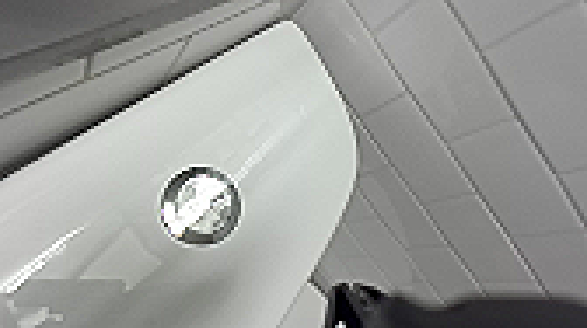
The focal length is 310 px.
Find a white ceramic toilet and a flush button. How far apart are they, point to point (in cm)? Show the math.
White ceramic toilet: pixel (169, 218), depth: about 21.0 cm
Flush button: pixel (200, 200), depth: about 22.5 cm
Offset across the image: about 2.0 cm
Depth offset = 22.5 - 21.0 = 1.5 cm
Distance = sqrt(offset across the image^2 + depth offset^2) = sqrt(2.0^2 + 1.5^2) = 2.5 cm
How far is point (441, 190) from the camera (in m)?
0.406
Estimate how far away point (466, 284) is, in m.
0.480
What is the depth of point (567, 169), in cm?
31.1
